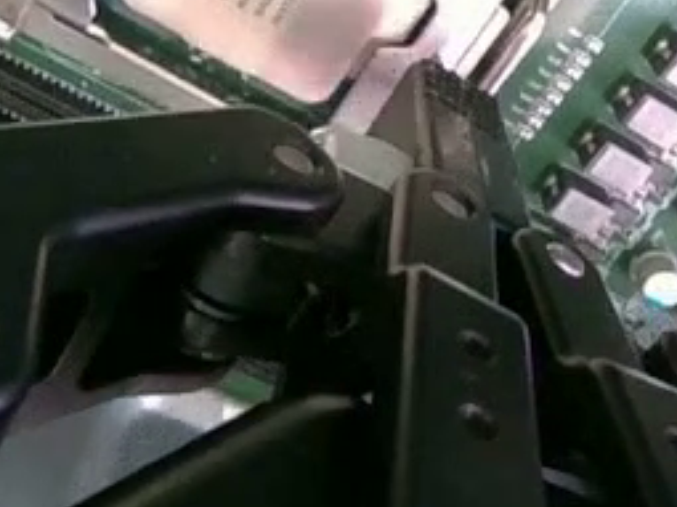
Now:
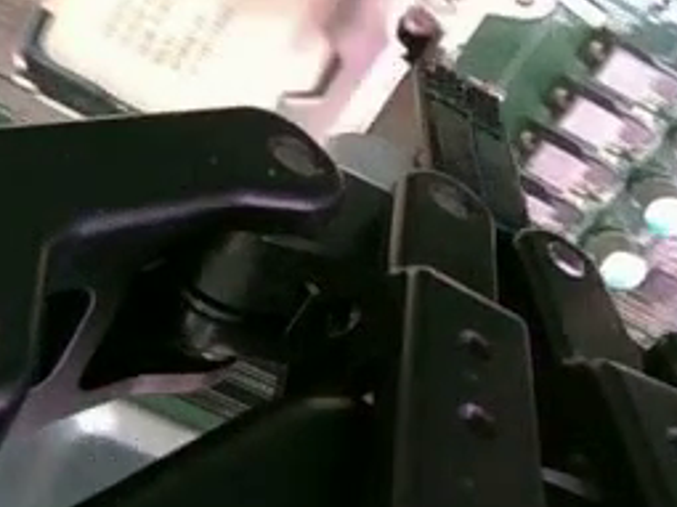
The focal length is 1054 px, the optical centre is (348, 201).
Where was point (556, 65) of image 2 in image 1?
[660, 14]
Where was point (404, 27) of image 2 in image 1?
out of view
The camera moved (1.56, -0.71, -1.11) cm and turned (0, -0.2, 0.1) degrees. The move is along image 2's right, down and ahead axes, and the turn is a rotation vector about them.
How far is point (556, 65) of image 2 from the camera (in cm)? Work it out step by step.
Same point in image 1: (660, 14)
Lens distortion: small
Without the rotation = (660, 14) rotated by (0, 0.2, -0.1) degrees = (664, 13)
Disparity in x = 664 - 556 = 108 px
Pixels from centre = 664 - 348 = 316 px
Depth = (focal length × move right - pixels from centre × move ahead) / disparity = (1054 × 1.56 - 316 × (-1.11)) / 108 = (1644.24 - (-350.76)) / 108 = 1995 / 108 = 18.5 cm
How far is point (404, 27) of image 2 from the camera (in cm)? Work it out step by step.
Same point in image 1: out of view, so can't triangulate
Depth ≈ 17.8 cm
